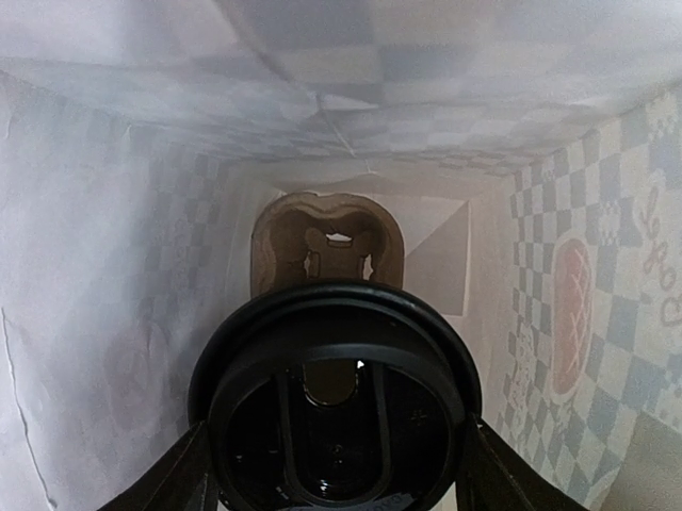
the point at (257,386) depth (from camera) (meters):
0.079
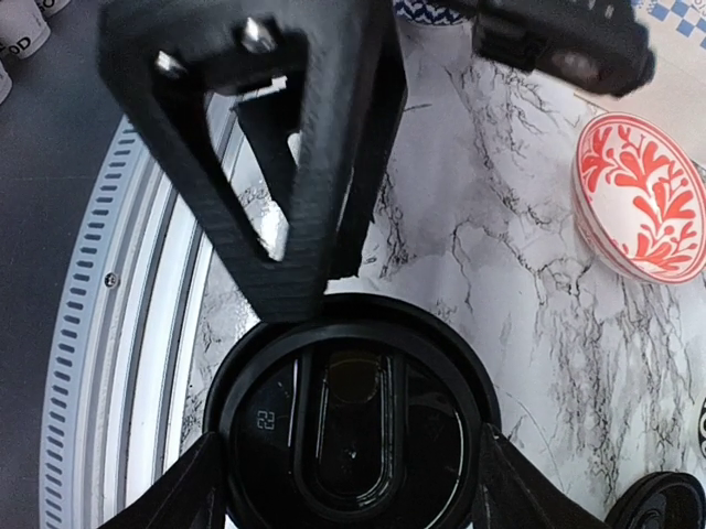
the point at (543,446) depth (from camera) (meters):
0.189
